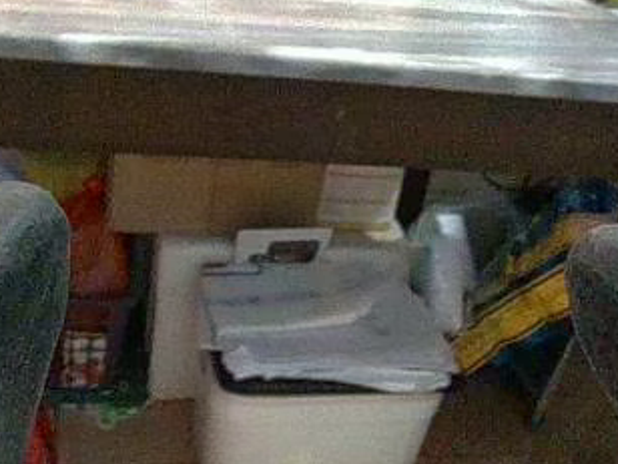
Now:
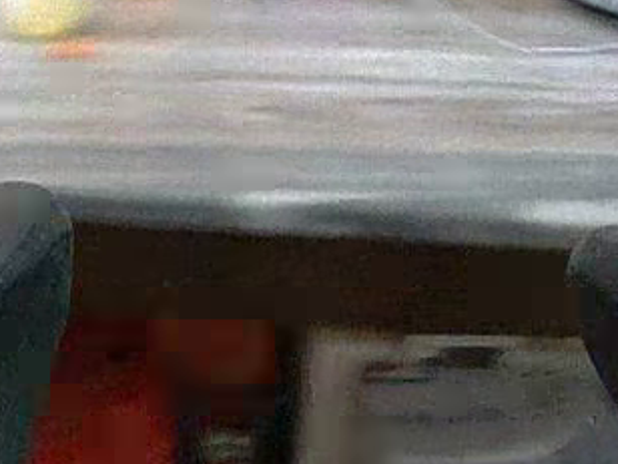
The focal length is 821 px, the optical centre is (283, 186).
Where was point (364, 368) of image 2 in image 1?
[201, 266]
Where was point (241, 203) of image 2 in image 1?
[70, 42]
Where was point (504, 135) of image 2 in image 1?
[273, 16]
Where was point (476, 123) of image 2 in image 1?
[254, 9]
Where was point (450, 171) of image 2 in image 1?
[226, 31]
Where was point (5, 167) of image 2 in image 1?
out of view
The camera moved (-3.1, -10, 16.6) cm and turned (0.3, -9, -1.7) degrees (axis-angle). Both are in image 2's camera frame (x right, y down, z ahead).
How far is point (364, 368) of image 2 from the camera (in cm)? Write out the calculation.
In image 1: (201, 266)
Lens distortion: small
Corrected for the turn = (201, 266) rotated by (-0.3, 9, 1.7) degrees = (328, 270)
Shift in y = 270 - 368 = -98 px
Pixels from centre = 270 - 186 = 84 px
Depth = (focal length · move down - pixels from centre · move ahead) / shift = (821 · (-10) - 84 · 16.6) / (-98) = (-8210 - 1394.4) / (-98) = -9604.4 / (-98) = 98.0 cm
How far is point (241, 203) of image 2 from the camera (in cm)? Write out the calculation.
In image 1: (70, 42)
Lens distortion: small
Corrected for the turn = (70, 42) rotated by (-0.3, 9, 1.7) degrees = (208, 46)
Shift in y = 46 - 203 = -157 px
Pixels from centre = 46 - 186 = -140 px
Depth = (focal length · move down - pixels from centre · move ahead) / shift = (821 · (-10) - (-140) · 16.6) / (-157) = (-8210 - (-2324)) / (-157) = -5886 / (-157) = 37.5 cm
